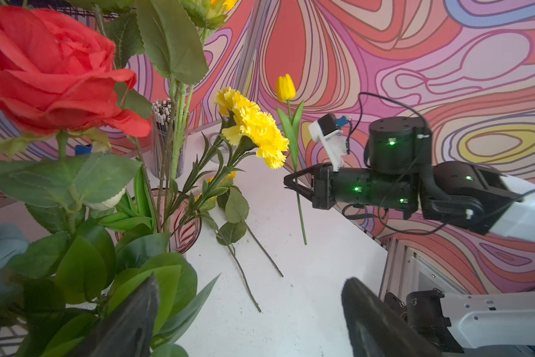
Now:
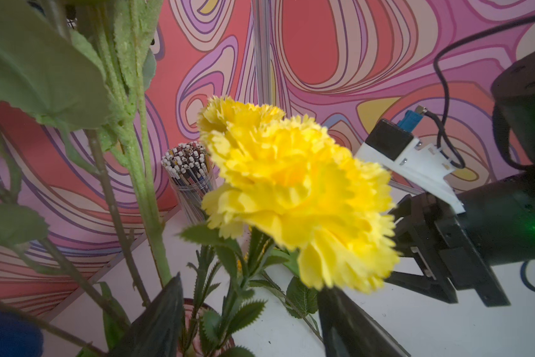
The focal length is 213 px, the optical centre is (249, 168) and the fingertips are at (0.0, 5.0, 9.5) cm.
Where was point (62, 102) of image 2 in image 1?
[180, 69]
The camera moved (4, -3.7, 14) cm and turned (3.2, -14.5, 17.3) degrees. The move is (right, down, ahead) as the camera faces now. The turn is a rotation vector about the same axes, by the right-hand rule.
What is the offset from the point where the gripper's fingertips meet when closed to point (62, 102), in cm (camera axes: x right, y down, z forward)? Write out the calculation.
In image 1: (180, 69)
Lens distortion: small
Without the rotation = (180, 69) rotated by (-3.2, 14.5, -17.3) degrees = (214, 104)
Parallax in x = 214 - 62 = 152 px
Pixels from centre = 214 - 249 = -35 px
Depth = (focal length × move right - pixels from centre × move ahead) / parallax = (213 × 4 - (-35) × 14) / 152 = (852 - (-490)) / 152 = 1342 / 152 = 8.8 cm
Right of the camera ≈ -7.7 cm
Down from the camera ≈ -2.5 cm
Offset = (right, down, depth) - fingertips = (-7.7, -2.5, 8.8) - (0.0, 5.0, 9.5) = (-7.7, -7.5, -0.7) cm
Between the fingers? no
